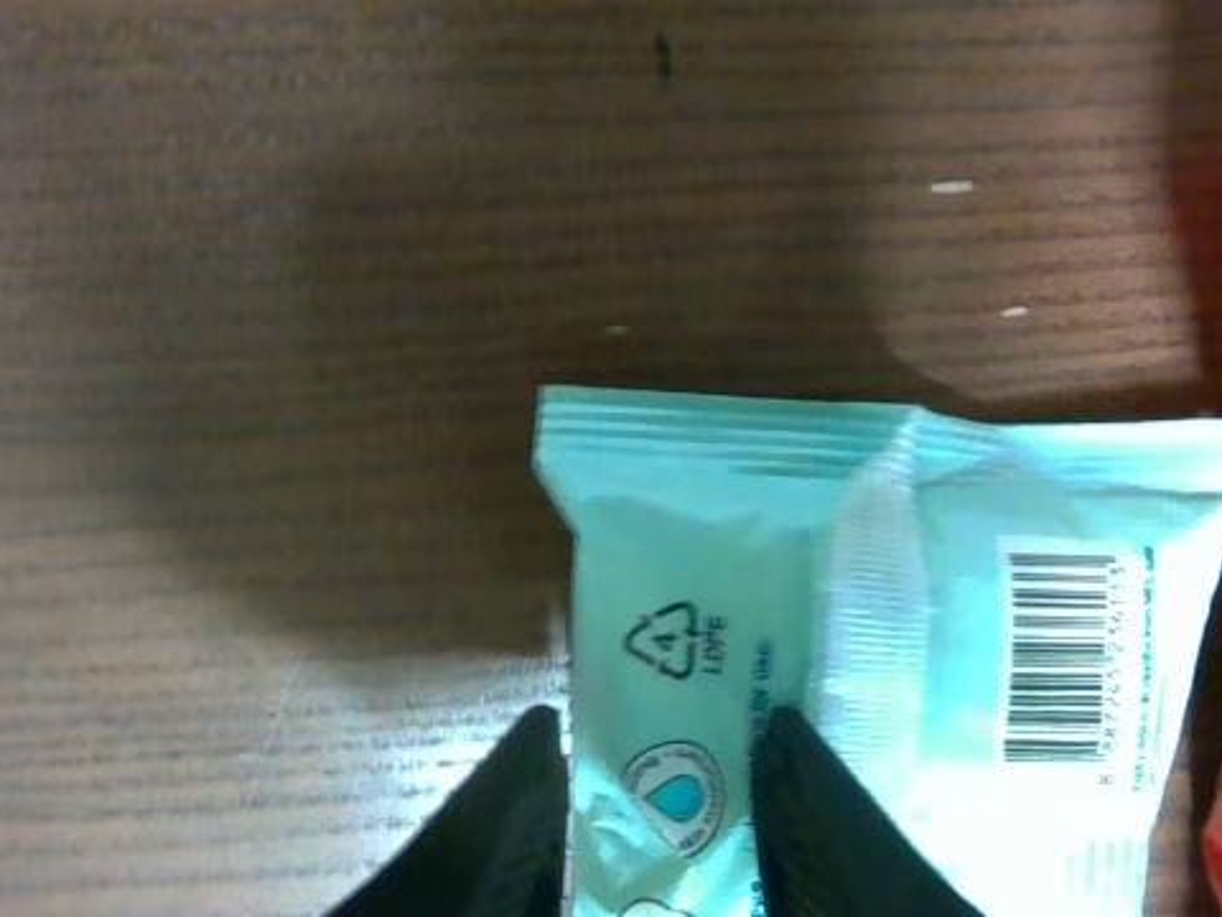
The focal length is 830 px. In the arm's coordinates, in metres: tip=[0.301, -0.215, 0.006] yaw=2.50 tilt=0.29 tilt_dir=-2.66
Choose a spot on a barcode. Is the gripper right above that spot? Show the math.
Barcode: pixel (1062, 584)
Where the gripper would land: (645, 753)
Error right in the picture ≈ 0.050 m
Error up in the picture ≈ 0.018 m
Picture right, in the arm's axes = (cos(yaw), sin(yaw)) = (cos(2.50), sin(2.50)) = (-0.801, 0.598)
Picture up, in the arm's axes = (-sin(yaw), cos(yaw)) = (-0.598, -0.801)
Move = error right * picture right + error up * picture up = 0.050 * (-0.801, 0.598) + 0.018 * (-0.598, -0.801) = (-0.051, 0.015) m
New position = tip + move = (0.301, -0.215) + (-0.051, 0.015) = (0.250, -0.200) m
Length of the move = sqrt((-0.051)^2 + 0.015^2) = 0.053 m
Lined up (within 0.02 m)? 0.053 >= 0.02, so no
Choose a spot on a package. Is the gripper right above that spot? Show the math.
Package: pixel (897, 569)
Where the gripper would land: (645, 753)
Error right in the picture ≈ 0.030 m
Error up in the picture ≈ 0.020 m
Picture right, in the arm's axes = (cos(yaw), sin(yaw)) = (cos(2.50), sin(2.50)) = (-0.801, 0.598)
Picture up, in the arm's axes = (-sin(yaw), cos(yaw)) = (-0.598, -0.801)
Move = error right * picture right + error up * picture up = 0.030 * (-0.801, 0.598) + 0.020 * (-0.598, -0.801) = (-0.036, 0.002) m
New position = tip + move = (0.301, -0.215) + (-0.036, 0.002) = (0.265, -0.213) m
Length of the move = sqrt((-0.036)^2 + 0.002^2) = 0.036 m
Lined up (within 0.02 m)? 0.036 >= 0.02, so no
